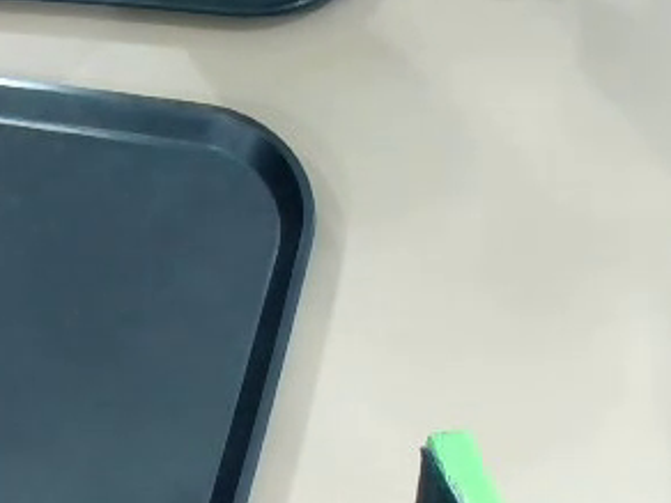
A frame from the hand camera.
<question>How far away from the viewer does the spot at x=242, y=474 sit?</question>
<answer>Somewhere near 0.281 m.</answer>
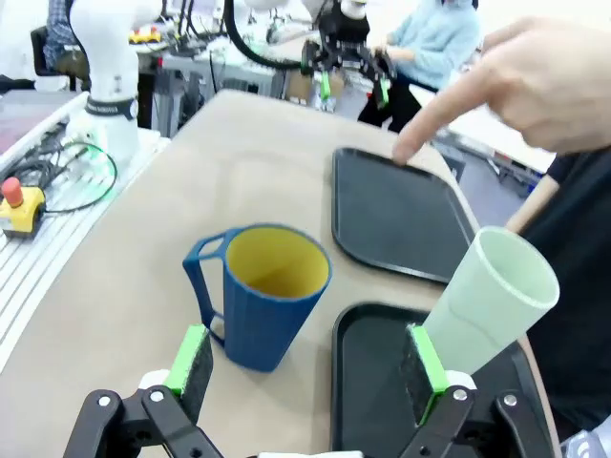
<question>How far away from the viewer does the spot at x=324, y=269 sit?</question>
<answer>Somewhere near 0.256 m.</answer>
